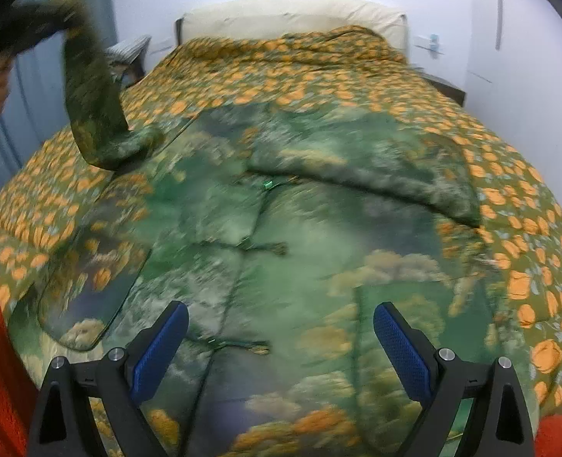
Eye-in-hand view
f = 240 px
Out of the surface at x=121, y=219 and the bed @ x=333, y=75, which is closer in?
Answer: The surface at x=121, y=219.
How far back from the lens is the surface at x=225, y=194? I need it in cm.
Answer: 27.6 cm.
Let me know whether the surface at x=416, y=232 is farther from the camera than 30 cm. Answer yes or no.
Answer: No.
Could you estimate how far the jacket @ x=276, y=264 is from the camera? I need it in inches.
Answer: 8.1 in.
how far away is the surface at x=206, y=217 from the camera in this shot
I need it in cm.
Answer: 25.3 cm.
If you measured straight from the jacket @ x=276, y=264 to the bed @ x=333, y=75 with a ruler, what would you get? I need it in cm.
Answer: 87.4 cm.
